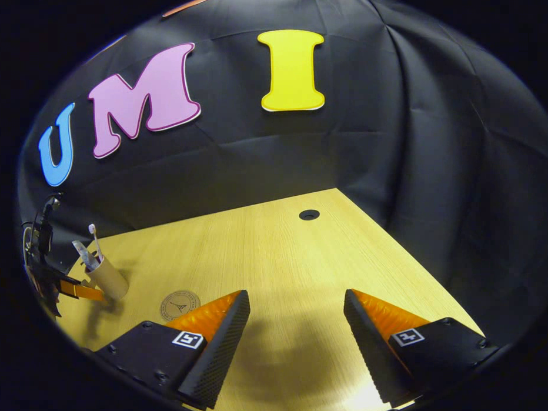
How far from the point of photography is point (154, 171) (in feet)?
1.531

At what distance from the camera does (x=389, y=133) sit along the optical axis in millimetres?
479

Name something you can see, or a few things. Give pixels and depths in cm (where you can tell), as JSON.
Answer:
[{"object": "coaster", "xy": [179, 304], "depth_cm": 27.4}, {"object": "cup", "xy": [106, 278]}]

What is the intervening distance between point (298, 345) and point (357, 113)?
0.618 metres

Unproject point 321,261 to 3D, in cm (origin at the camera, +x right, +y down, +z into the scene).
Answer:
(8.6, 11.7, 32.4)

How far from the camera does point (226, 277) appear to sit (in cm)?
33.2

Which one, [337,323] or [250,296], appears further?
[250,296]

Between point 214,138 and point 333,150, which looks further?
point 333,150

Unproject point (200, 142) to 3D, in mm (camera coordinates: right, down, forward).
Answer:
(-199, -189, 452)

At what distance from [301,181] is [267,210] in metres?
0.146

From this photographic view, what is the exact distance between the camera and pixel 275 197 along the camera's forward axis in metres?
0.598

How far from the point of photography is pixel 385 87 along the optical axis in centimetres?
39.9

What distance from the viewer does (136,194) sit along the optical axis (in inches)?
19.45

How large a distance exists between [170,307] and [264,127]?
0.514 m

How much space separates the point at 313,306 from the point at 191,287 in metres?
0.236

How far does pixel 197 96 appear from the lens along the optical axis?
376mm

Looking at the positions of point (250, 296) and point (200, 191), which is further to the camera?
point (200, 191)

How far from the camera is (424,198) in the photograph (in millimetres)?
443
